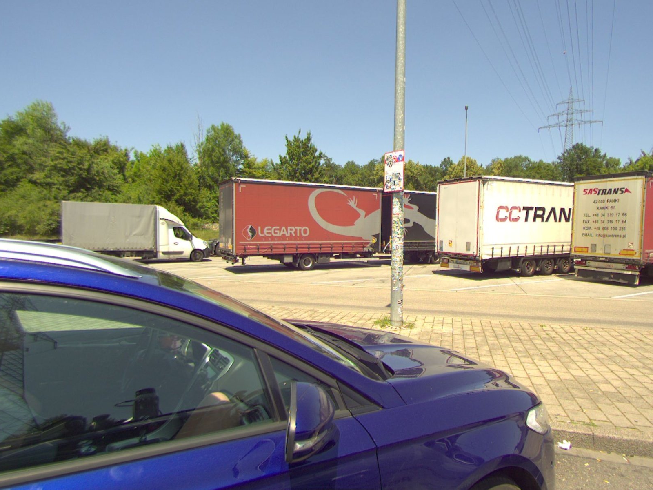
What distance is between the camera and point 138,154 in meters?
46.3

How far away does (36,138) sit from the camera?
4373 centimetres

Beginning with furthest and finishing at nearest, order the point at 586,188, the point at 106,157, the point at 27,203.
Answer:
the point at 106,157 → the point at 27,203 → the point at 586,188

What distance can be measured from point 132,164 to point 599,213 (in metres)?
43.9

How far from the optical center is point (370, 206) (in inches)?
817

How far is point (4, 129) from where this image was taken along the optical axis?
1752 inches

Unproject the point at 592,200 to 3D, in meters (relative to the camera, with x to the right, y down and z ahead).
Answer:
(10.31, -1.66, 15.10)

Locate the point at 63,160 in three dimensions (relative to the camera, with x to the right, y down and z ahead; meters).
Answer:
(-23.43, -7.25, 37.08)

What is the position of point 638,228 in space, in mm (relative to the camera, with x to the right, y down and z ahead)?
(10998, -567, 13695)

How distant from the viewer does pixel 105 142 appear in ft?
149

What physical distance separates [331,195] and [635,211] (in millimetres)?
12280

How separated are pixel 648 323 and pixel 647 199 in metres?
9.20

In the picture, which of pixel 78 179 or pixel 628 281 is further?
pixel 78 179

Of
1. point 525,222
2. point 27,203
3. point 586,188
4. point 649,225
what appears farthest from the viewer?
point 27,203

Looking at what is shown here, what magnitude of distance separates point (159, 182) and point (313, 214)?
22.9 m

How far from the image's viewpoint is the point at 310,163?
44.3 metres

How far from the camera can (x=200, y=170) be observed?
42.5 metres

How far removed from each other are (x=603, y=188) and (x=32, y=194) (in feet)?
136

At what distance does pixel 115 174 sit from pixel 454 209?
37.5 metres

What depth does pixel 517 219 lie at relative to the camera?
16.6 meters

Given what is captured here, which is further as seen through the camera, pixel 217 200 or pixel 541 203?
pixel 217 200

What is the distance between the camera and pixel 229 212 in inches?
692

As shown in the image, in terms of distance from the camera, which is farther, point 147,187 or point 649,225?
point 147,187
